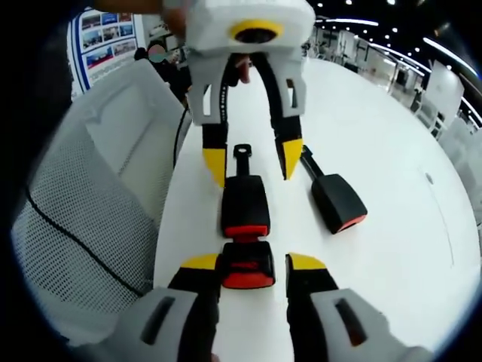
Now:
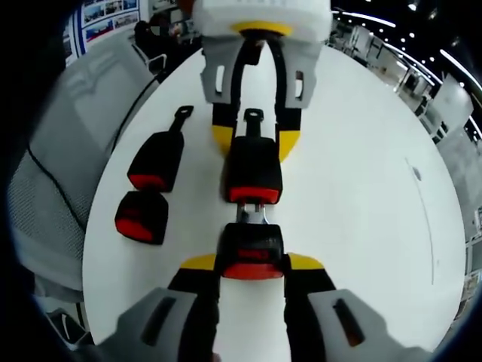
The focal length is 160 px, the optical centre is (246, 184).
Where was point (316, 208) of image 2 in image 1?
[373, 226]
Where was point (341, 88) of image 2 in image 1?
[357, 111]
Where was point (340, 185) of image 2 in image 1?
[382, 204]
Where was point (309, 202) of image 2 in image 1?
[368, 223]
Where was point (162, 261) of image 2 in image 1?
[272, 299]
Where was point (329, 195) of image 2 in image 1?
[378, 214]
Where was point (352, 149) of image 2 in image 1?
[383, 172]
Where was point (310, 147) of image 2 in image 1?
[357, 177]
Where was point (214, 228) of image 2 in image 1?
hidden
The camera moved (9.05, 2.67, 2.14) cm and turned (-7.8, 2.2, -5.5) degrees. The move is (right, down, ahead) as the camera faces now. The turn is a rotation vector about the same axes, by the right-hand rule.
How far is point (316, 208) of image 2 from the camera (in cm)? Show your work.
Same point in image 1: (373, 226)
Lens distortion: too large to triangulate
Depth ≈ 15.9 cm
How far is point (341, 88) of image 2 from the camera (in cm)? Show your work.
Same point in image 1: (357, 111)
Lens distortion: too large to triangulate
Depth ≈ 33.6 cm
